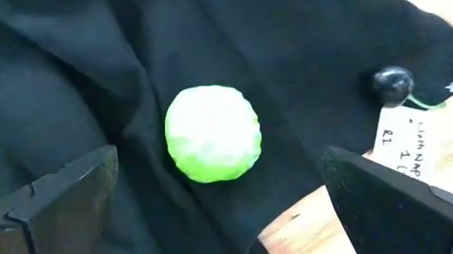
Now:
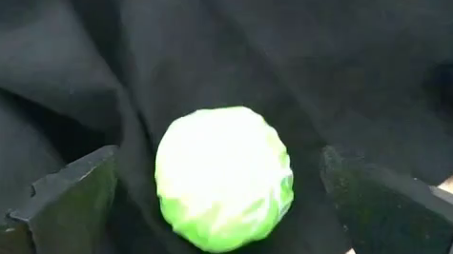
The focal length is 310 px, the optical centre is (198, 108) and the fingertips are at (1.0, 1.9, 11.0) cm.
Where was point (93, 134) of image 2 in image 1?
[119, 100]
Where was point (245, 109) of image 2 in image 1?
[230, 88]
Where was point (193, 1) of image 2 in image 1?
[196, 11]
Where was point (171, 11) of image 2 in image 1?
[181, 16]
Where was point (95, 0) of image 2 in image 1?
[126, 4]
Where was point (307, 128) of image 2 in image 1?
[273, 108]
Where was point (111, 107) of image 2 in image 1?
[133, 81]
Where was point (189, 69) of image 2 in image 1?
[192, 58]
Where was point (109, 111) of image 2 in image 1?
[131, 85]
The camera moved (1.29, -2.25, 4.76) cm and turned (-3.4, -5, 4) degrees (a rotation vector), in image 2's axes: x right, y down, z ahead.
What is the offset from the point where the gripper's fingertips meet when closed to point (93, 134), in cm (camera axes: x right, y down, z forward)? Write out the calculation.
In image 1: (119, 100)
Lens distortion: small
Corrected for the turn = (119, 100) rotated by (3.4, 5, -4) degrees = (146, 86)
Parallax in x = 146 - 93 = 53 px
Pixels from centre = 146 - 198 = -52 px
Depth = (focal length * move right - pixels from centre * move ahead) / parallax = (310 * 1.29 - (-52) * 4.76) / 53 = (399.9 - (-247.52)) / 53 = 647.42 / 53 = 12.2 cm
Right of the camera = (x - centre x) * depth / focal length = (93 - 198) * 12.2 / 310 = -4.1 cm
Down from the camera = (y - centre y) * depth / focal length = (134 - 108) * 12.2 / 310 = 1.0 cm
From the fingertips = (right, down, depth) - fingertips = (-4.1, 1.0, 12.2) - (1.0, 1.9, 11.0) = (-5.1, -0.9, 1.2) cm
Between the fingers? no
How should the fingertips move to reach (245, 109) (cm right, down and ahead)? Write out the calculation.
In image 1: (230, 88)
Lens distortion: small
Corrected for the turn = (230, 88) rotated by (3.4, 5, -4) degrees = (256, 66)
Parallax in y = 66 - 109 = -43 px
Pixels from centre = 66 - 108 = -42 px
Depth = (focal length * move down - pixels from centre * move ahead) / parallax = (310 * (-2.25) - (-42) * 4.76) / (-43) = (-697.5 - (-199.92)) / (-43) = -497.58 / (-43) = 11.6 cm
Right of the camera = (x - centre x) * depth / focal length = (245 - 198) * 11.6 / 310 = 1.8 cm
Down from the camera = (y - centre y) * depth / focal length = (109 - 108) * 11.6 / 310 = 0.0 cm
From the fingertips = (right, down, depth) - fingertips = (1.8, 0.0, 11.6) - (1.0, 1.9, 11.0) = (0.8, -1.9, 0.6) cm
Between the fingers? maybe
